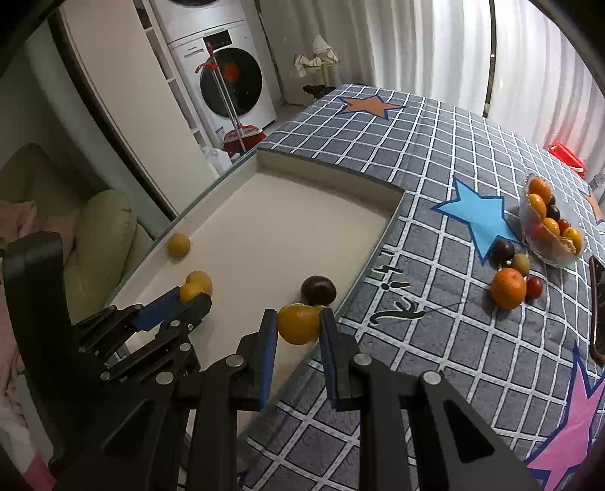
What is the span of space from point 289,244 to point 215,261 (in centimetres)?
8.2

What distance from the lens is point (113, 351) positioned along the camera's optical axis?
0.122m

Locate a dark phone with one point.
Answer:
(598,305)

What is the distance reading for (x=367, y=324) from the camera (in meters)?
0.178

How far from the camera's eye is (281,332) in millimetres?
111

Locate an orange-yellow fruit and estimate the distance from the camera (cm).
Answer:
[299, 323], 10.8 cm

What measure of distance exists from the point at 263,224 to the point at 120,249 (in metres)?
0.487

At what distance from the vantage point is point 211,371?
2.71 inches

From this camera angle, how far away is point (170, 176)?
825 mm

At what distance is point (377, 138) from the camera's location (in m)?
0.322

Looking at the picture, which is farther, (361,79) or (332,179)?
(361,79)

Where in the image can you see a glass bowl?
(550, 230)

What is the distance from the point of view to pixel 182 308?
6.09 inches

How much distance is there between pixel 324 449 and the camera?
0.131 m

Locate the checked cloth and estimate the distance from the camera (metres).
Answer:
(435, 158), 0.275 metres

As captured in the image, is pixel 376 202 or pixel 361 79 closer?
pixel 376 202

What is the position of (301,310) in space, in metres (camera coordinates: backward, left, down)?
(-0.112, -0.002, 0.025)

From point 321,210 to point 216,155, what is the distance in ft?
3.460

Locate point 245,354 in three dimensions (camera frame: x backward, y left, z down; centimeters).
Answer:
(-8.3, 2.0, 3.7)

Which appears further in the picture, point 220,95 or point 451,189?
point 220,95

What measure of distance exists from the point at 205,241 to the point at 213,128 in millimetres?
1238
